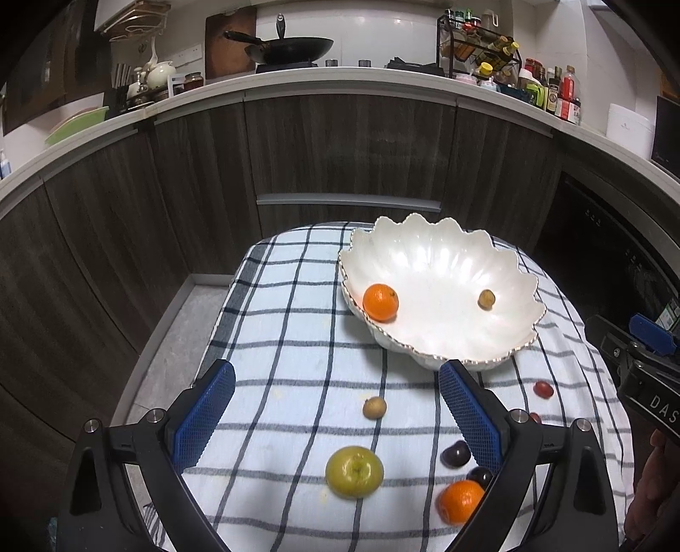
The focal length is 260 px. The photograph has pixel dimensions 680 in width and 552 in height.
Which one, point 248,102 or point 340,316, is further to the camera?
point 248,102

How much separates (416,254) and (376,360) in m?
0.204

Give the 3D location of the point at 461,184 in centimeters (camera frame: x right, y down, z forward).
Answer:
(38.2, -32.0, 69.0)

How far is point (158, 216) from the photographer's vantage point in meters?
0.760

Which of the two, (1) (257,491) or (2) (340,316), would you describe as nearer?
(1) (257,491)

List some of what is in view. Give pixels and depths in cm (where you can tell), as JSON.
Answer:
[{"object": "loose orange", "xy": [460, 502]}, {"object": "small tan fruit", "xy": [374, 407], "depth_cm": 23.1}, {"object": "green apple", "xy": [354, 471], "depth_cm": 16.5}, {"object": "checked cloth", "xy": [289, 339], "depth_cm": 30.9}]

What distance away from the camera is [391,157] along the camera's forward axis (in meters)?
0.663

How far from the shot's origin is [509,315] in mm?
308

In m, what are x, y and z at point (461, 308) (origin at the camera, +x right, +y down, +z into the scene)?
(0.177, 0.027, 0.343)

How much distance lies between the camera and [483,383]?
0.853 feet

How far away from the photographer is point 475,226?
78.1 centimetres

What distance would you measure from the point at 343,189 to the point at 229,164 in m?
0.367

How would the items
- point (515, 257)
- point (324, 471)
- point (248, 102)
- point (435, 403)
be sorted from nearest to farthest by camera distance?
point (324, 471) < point (435, 403) < point (515, 257) < point (248, 102)

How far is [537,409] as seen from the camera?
219 millimetres

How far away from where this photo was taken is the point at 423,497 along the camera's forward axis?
0.170 m

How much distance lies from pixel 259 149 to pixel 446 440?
2.613 feet

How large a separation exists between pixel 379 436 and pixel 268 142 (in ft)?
2.461

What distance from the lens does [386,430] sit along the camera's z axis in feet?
0.745
